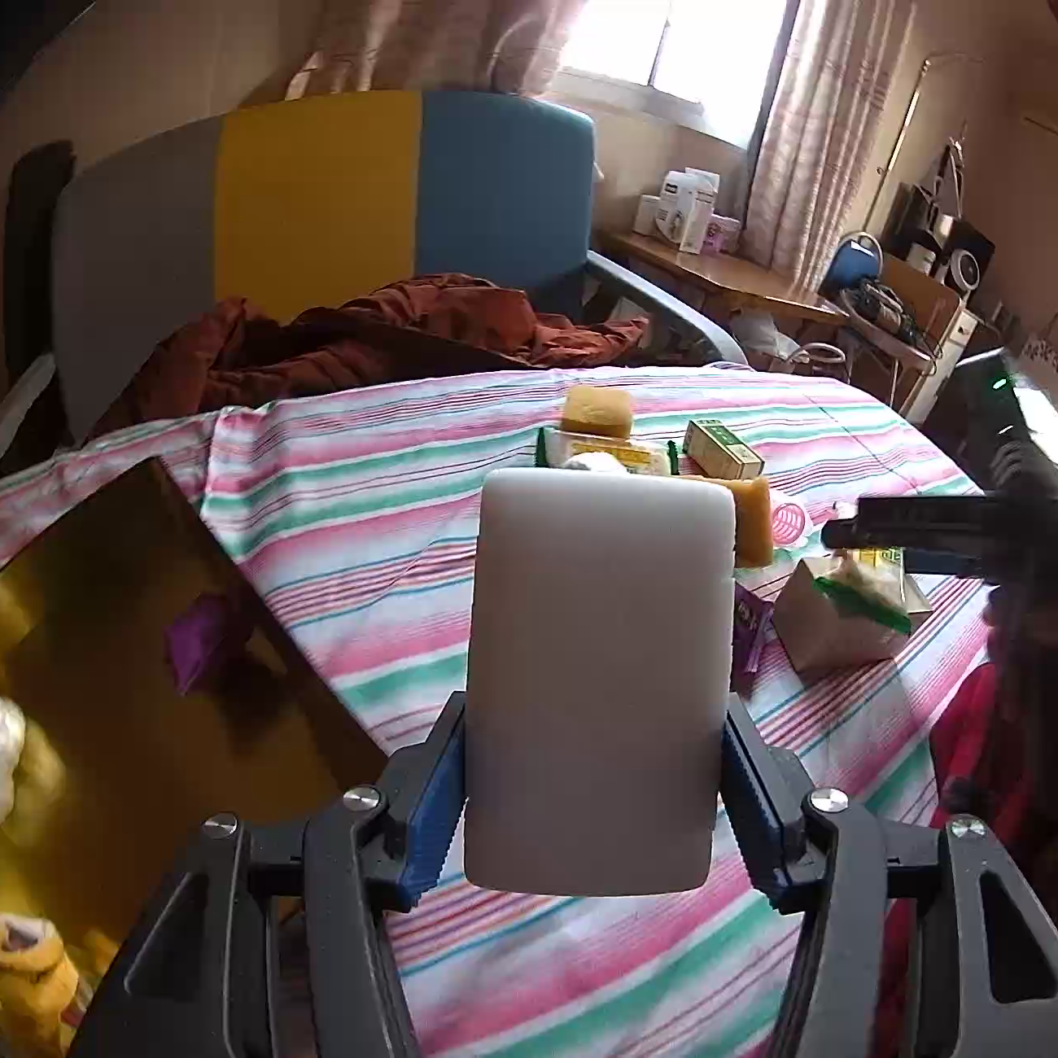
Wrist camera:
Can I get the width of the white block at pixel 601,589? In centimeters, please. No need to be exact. 6 centimeters
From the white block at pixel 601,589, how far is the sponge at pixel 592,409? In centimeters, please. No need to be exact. 30 centimeters
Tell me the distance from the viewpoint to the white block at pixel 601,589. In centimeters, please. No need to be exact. 10 centimeters
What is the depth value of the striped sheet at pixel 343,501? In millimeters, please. 298 millimeters
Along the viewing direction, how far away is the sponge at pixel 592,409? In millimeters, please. 373 millimeters
